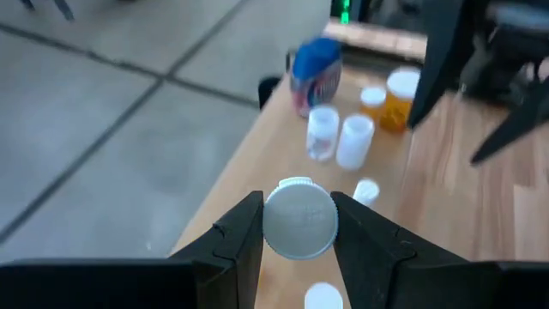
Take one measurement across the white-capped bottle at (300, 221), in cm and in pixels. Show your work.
Real size ≈ 2.7 cm
Edge pixels: (300, 178), (300, 259)
Size in the image = 259 - 178 = 81 px
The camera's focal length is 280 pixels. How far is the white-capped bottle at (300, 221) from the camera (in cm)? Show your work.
Depth = focal length · real size / size in the image = 280 · 2.7 / 81 = 9.3 cm
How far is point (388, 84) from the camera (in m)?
0.315
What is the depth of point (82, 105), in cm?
194.6
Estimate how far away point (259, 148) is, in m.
0.351
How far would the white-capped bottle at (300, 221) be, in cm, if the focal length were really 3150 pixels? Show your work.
Depth = focal length · real size / size in the image = 3150 · 2.7 / 81 = 105.0 cm
